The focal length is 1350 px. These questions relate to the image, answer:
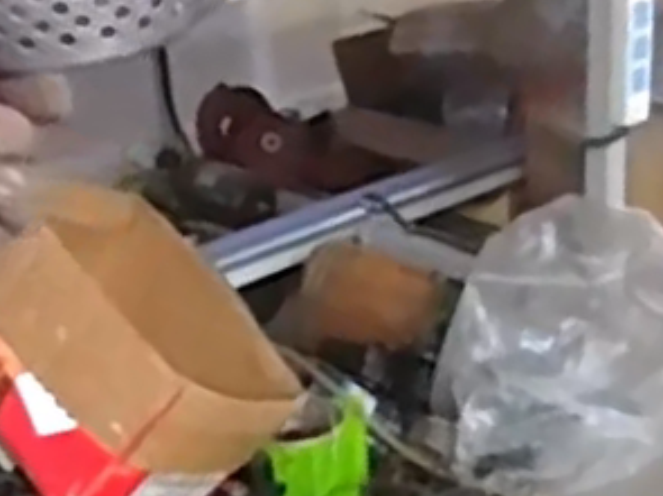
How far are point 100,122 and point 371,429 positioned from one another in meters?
1.00

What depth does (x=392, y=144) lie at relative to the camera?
255.7 cm

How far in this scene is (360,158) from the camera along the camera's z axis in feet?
8.29

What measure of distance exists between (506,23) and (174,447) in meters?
1.27

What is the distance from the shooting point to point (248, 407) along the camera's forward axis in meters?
1.45

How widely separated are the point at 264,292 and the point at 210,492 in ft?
1.79

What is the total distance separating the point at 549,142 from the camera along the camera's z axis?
2328mm

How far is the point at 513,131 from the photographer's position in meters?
2.39

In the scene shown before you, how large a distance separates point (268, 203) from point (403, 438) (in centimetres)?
57.7

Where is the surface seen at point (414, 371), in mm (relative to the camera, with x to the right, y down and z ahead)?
(113, 169, 1855)

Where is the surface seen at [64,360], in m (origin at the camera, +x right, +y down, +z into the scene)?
(-0.262, 0.114, 1.414)

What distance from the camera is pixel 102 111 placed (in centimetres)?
247.3

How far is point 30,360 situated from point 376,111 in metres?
1.22

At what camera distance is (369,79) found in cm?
260.6

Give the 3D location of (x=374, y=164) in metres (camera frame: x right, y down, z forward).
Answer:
(0.081, -0.152, 2.526)

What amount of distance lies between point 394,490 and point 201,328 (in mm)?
302

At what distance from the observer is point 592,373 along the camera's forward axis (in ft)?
5.80

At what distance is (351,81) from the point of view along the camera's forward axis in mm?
2612
